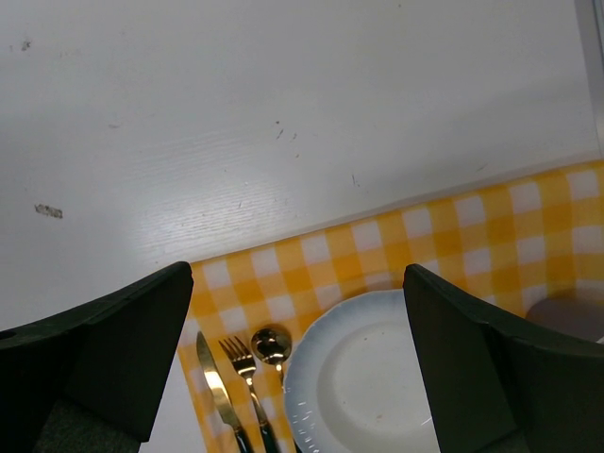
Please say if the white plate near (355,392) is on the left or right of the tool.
Looks like right.
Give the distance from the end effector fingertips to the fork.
268 millimetres.
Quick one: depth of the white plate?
The depth is 374 millimetres.
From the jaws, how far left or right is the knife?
Around 87 millimetres to the left.
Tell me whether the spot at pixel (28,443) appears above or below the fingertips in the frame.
The spot at pixel (28,443) appears below the fingertips in the frame.
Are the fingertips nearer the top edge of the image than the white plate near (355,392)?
Yes.
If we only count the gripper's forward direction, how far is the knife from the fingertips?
23 millimetres forward.
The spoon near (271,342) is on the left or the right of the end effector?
Should be left.
